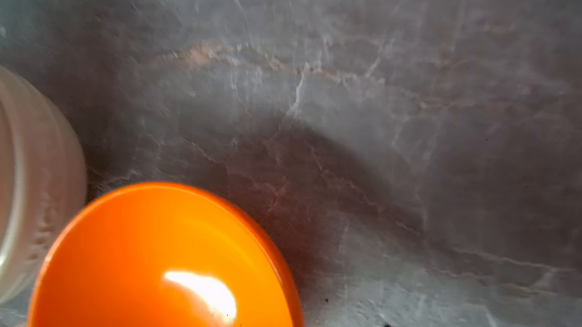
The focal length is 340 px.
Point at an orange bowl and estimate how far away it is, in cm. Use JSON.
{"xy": [134, 307], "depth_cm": 15.2}
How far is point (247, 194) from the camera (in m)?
0.180
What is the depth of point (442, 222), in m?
0.159
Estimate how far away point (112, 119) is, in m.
0.202
